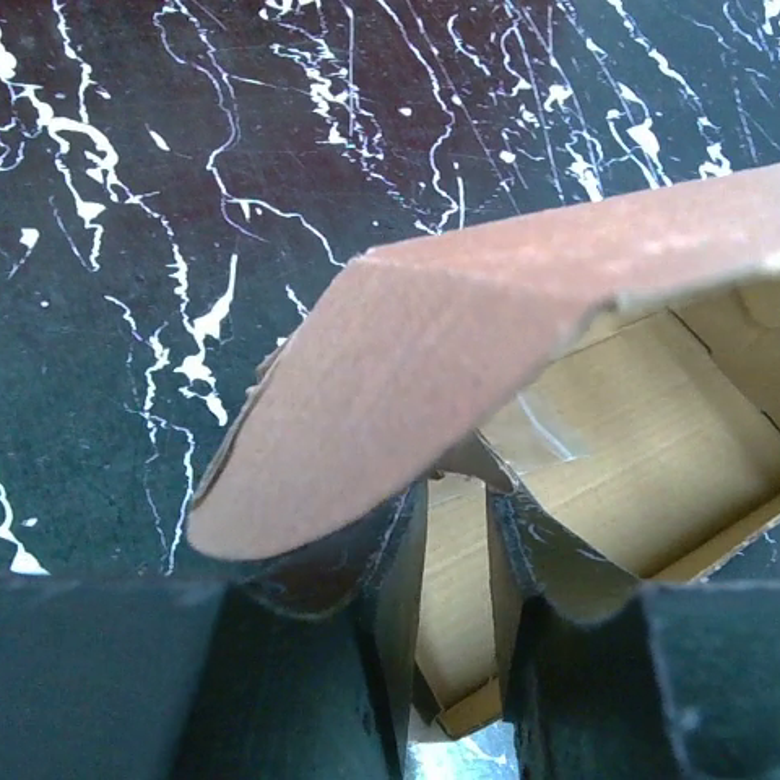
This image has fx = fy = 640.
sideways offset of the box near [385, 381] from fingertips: 0.011 m left.
